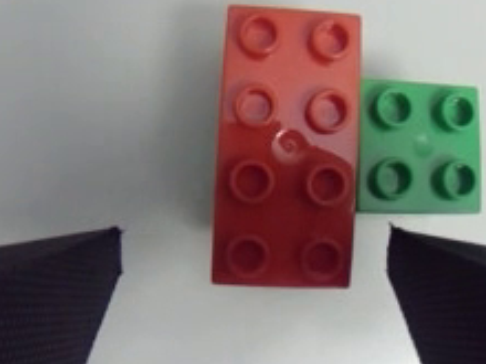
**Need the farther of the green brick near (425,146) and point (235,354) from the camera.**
point (235,354)

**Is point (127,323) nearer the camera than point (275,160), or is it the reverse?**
point (275,160)

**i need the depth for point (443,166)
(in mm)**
111

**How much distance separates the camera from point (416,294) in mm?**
97

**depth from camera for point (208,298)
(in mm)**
147

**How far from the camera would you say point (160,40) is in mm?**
153

